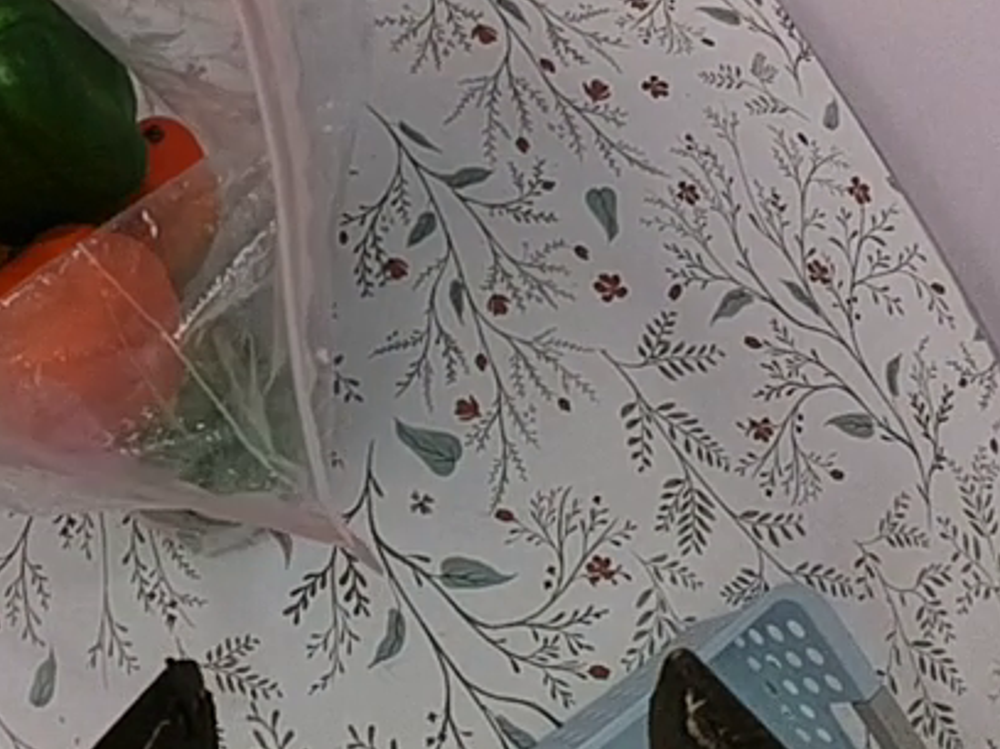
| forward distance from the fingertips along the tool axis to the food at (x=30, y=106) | 14.5 centimetres |
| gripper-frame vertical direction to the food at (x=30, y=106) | up |
